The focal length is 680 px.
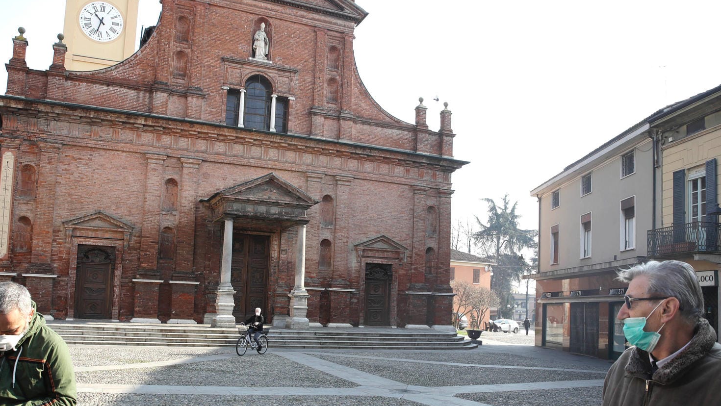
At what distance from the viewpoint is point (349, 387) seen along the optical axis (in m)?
12.8

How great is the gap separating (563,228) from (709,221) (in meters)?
10.6

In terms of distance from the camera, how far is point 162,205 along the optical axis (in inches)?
967

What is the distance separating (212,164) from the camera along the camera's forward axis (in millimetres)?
25423

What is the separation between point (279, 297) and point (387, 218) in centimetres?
561

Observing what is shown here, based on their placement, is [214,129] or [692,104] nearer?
[692,104]

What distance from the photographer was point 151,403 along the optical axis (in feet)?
32.5

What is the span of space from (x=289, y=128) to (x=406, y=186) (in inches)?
214

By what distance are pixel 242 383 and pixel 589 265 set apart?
51.9 feet

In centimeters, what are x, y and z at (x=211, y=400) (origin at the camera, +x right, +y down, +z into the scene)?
(-230, 305, 1041)

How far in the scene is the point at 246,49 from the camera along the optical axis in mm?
26784

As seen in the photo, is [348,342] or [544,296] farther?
[544,296]

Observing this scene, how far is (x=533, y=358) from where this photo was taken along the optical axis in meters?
21.6

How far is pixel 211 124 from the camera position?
25.2 metres

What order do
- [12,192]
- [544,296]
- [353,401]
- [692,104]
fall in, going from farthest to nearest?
[544,296] → [12,192] → [692,104] → [353,401]

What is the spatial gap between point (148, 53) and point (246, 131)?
4.73 meters

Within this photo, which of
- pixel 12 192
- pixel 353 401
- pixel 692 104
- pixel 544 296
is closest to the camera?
pixel 353 401

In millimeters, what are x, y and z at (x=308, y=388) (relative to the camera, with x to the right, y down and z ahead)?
(-959, 3389, 12385)

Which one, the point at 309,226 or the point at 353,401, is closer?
the point at 353,401

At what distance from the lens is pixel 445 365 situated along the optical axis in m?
17.9

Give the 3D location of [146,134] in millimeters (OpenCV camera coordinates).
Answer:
(-7834, -2507, 24719)

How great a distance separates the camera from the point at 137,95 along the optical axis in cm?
2515

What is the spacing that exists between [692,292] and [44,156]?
78.5 ft
